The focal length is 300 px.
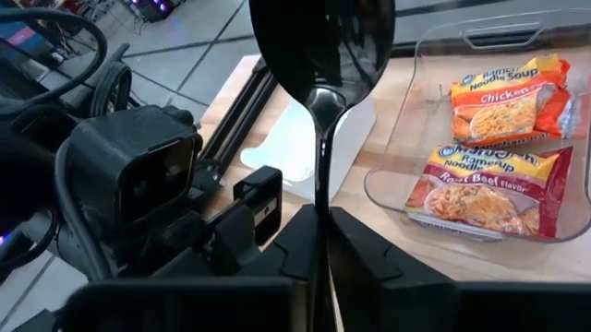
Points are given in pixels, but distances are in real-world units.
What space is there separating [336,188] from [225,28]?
327.5 cm

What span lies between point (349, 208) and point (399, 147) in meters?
0.115

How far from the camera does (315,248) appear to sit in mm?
74

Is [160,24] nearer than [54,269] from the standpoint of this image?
No

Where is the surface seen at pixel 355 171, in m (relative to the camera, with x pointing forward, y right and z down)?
(0.442, 0.088, 0.006)

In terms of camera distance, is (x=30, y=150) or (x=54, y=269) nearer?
(x=30, y=150)

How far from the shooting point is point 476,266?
0.309 meters

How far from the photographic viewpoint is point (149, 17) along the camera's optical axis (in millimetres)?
4417

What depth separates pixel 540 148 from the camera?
333mm

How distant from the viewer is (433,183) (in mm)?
327

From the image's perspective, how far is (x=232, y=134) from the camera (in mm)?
605

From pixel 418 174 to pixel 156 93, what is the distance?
127.55 inches

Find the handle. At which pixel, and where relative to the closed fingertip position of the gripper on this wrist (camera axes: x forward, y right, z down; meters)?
[321,199], offset (-0.006, -0.002, -0.008)

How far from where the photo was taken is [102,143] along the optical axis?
0.129 m

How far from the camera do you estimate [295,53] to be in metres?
0.089

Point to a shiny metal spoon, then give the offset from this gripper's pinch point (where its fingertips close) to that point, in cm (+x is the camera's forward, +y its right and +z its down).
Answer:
(319, 55), offset (-2.2, -0.4, -5.1)

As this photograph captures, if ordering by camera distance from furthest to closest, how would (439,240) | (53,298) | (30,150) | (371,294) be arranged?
1. (53,298)
2. (439,240)
3. (30,150)
4. (371,294)

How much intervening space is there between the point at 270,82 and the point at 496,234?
20.66 inches

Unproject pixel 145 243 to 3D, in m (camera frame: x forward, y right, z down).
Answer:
(0.151, -0.076, 0.038)
